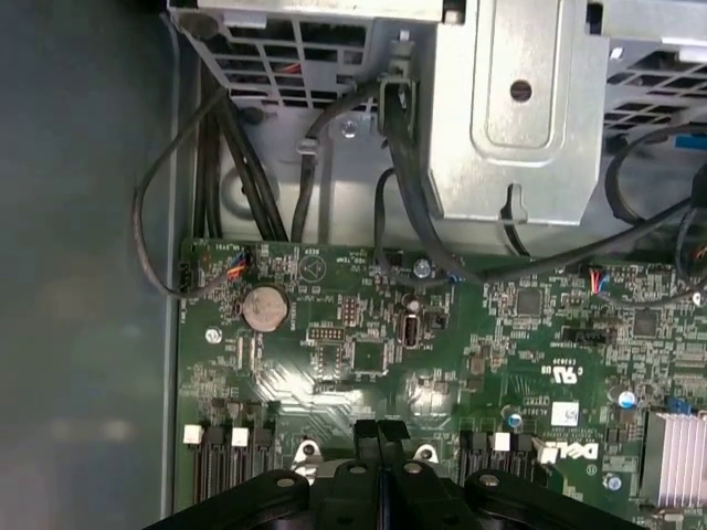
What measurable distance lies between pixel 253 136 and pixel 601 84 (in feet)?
0.499

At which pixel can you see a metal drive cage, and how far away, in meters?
(519, 99), 0.120 meters

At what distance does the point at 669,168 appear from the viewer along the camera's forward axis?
0.222 metres

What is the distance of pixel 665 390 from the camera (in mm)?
213

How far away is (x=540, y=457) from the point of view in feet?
0.635

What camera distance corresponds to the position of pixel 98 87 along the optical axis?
0.432 feet

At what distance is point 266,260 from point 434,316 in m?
0.083

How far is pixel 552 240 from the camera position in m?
0.220

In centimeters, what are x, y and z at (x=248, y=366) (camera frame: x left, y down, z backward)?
(4.9, 4.4, -20.6)

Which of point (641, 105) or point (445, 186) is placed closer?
point (445, 186)

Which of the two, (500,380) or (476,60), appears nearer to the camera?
(476,60)

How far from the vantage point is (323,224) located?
8.56 inches

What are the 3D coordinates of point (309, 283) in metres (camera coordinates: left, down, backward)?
(0.019, 0.005, -0.205)

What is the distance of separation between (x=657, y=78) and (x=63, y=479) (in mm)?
229

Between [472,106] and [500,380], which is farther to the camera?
[500,380]

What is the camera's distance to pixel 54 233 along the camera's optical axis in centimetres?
11.4

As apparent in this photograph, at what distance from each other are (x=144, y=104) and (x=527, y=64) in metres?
0.133

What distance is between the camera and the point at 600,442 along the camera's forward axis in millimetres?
214
